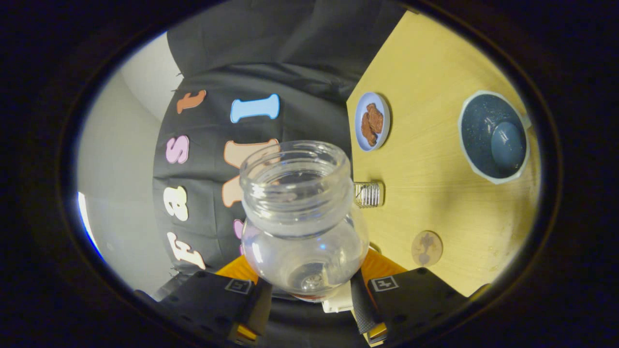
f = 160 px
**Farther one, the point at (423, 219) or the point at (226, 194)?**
The point at (226, 194) is the more distant one.

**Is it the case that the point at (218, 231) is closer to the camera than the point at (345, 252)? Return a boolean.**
false

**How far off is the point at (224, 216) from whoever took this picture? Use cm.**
71 centimeters or so.

